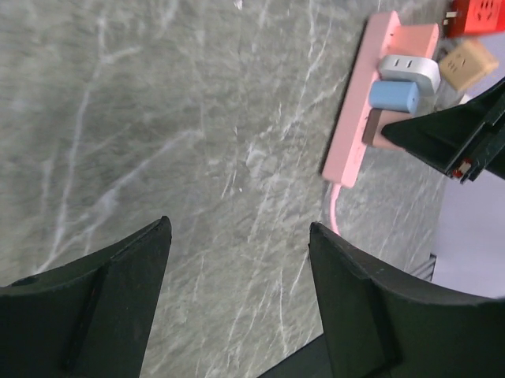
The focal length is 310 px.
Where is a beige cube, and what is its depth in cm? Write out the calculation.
Location: (469, 62)
Edge pixels: (455, 49), (478, 80)
Size in pixels = √((478 − 455)² + (80 − 49)²) = 39 px
True size ≈ 6.1 cm
Depth = focal length × true size / size in pixels = 310 × 6.1 / 39 = 48.5 cm
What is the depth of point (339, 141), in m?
0.36
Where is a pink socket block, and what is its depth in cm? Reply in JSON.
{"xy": [387, 37], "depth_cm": 34.5}
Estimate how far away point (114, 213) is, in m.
0.23
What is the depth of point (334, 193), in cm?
38.4
